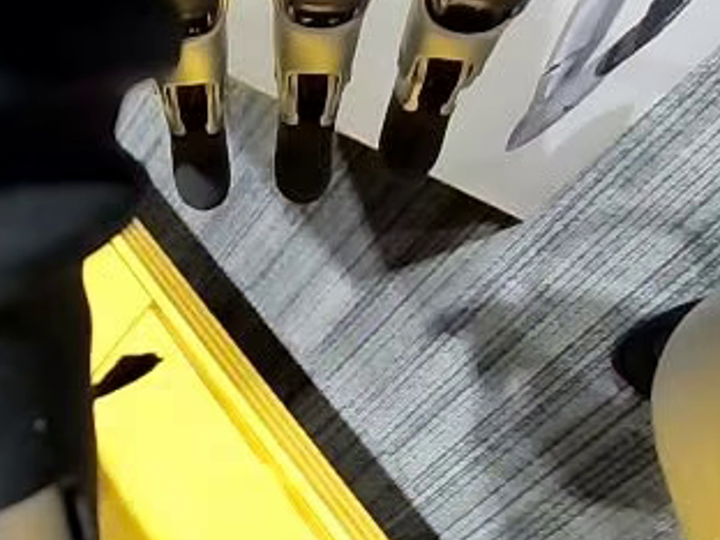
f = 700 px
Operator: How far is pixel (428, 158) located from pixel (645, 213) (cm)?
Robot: They're about 45.4 cm apart.
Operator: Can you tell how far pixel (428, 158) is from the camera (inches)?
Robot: Roughly 6.8 in from the viewpoint.
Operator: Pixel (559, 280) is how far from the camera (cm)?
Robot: That's 60.6 cm.
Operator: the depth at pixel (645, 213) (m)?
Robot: Pixel (645, 213) sits about 0.578 m away.
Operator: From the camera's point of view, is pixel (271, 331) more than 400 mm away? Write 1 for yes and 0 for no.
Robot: 1
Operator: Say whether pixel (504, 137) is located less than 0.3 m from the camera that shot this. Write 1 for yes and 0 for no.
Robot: 0
